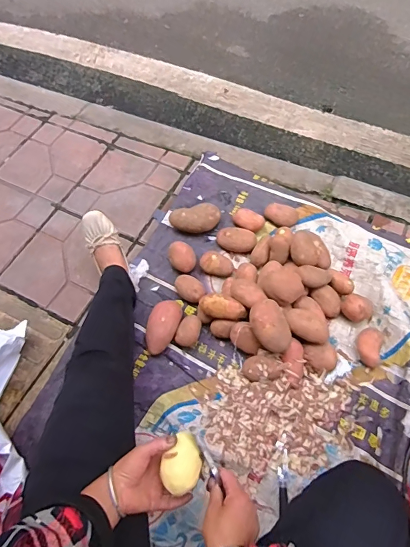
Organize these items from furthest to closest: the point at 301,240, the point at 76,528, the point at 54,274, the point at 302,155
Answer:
the point at 302,155 → the point at 54,274 → the point at 301,240 → the point at 76,528

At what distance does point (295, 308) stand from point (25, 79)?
4.949ft

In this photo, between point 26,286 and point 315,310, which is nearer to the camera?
point 315,310

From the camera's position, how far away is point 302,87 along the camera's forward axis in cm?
149.8

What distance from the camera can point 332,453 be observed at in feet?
2.808

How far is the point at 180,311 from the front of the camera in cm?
101.2

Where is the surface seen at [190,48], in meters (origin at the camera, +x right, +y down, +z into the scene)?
(-0.060, -0.964, 1.638)

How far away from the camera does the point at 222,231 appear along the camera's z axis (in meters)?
1.107

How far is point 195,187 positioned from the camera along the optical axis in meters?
1.224

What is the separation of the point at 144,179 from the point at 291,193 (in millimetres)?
482

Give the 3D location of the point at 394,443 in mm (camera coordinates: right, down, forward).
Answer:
(409, 366, 830)

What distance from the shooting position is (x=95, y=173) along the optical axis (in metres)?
1.308

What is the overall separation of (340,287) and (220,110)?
0.856 metres

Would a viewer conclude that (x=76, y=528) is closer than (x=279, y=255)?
Yes

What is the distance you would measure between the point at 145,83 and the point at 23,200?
0.713 metres

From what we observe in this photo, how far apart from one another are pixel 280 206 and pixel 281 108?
1.811 ft

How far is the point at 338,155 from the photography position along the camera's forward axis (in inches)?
52.68

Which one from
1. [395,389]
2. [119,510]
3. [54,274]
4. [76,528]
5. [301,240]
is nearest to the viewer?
[76,528]

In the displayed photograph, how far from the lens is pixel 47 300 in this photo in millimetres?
1100

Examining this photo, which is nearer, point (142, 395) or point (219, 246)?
point (142, 395)

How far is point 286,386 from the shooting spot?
0.912 m

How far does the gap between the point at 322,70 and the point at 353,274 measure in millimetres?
950

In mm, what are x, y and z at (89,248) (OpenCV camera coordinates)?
(-300, -66, 1016)
